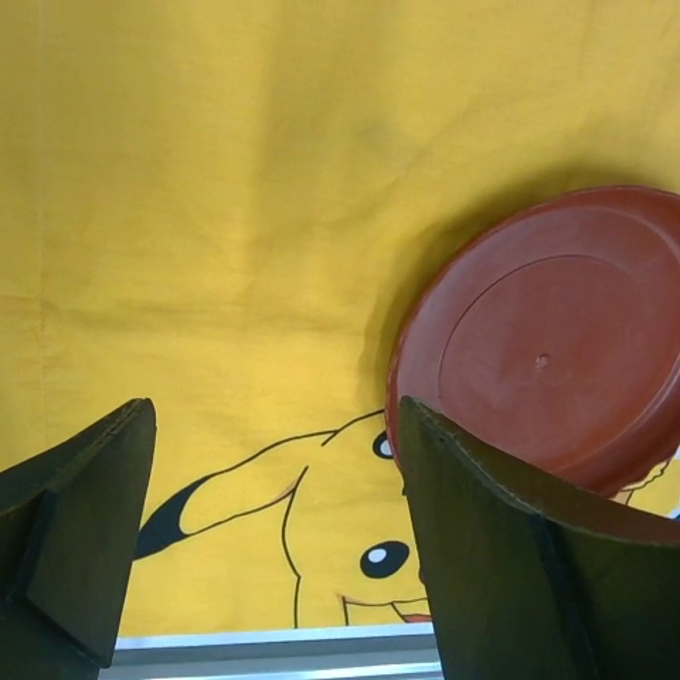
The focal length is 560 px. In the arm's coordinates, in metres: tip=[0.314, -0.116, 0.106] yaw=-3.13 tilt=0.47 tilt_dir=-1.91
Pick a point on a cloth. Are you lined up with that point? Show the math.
Cloth: at (186, 204)
Spot straight below the gripper: (239, 297)
Error right in the image ≈ -0.019 m
Error up in the image ≈ 0.039 m
Image right, in the arm's axes = (cos(yaw), sin(yaw)) = (cos(-3.13), sin(-3.13)) = (-1.000, -0.012)
Image up, in the arm's axes = (-sin(yaw), cos(yaw)) = (0.012, -1.000)
Move = error right × image right + error up × image up = -0.019 × (-1.000, -0.012) + 0.039 × (0.012, -1.000) = (0.019, -0.039) m
Goal = tip + move = (0.314, -0.116) + (0.019, -0.039) = (0.333, -0.155) m
Length of the move = √(0.019² + (-0.039)²) = 0.043 m
Lined up (within 0.02 m)? 0.043 ≥ 0.02, so no
